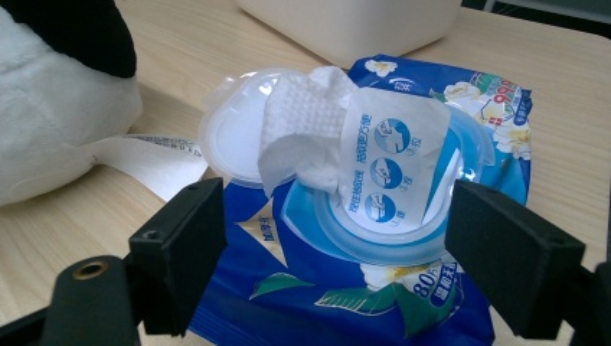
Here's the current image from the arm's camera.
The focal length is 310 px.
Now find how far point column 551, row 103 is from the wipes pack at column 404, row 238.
They're about 23.9 cm apart.
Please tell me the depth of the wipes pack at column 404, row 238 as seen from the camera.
13.5 cm.
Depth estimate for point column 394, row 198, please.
About 13.9 cm from the camera.
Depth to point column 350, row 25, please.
26.4 cm.
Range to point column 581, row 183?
Maybe 21.0 cm.
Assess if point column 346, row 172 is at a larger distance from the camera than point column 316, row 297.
Yep.
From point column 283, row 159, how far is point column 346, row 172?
I'd say 3.1 cm.
